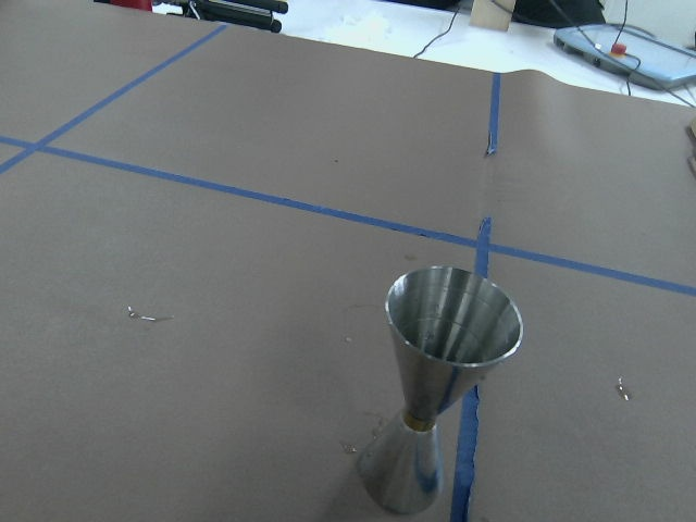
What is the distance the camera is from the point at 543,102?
0.633m

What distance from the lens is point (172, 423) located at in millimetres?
264

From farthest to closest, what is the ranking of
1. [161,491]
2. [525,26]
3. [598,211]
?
[525,26] → [598,211] → [161,491]

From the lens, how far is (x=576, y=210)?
453mm

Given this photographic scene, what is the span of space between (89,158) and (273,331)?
266 mm

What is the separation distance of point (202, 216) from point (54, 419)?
0.186 m

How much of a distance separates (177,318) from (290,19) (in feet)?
3.314

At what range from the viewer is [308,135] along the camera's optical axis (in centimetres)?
51.7

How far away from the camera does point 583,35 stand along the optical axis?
3.704 feet

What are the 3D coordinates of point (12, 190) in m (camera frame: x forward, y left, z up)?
(0.406, 0.271, 0.059)

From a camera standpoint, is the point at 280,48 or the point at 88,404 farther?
the point at 280,48

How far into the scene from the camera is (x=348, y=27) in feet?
3.600

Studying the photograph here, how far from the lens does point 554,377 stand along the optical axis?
308mm

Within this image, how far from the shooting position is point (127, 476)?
0.241m

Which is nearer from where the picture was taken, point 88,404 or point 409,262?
point 88,404

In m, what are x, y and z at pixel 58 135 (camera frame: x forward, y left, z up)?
(0.477, 0.275, 0.122)

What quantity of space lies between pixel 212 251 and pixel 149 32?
0.496m

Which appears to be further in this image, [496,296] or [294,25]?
[294,25]

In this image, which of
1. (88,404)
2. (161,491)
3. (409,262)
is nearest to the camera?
(161,491)

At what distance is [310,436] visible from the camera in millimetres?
266

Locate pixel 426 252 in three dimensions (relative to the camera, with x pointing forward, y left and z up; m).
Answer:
(0.390, -0.060, 0.008)

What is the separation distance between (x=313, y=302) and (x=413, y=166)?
209 millimetres

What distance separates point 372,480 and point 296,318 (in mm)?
118
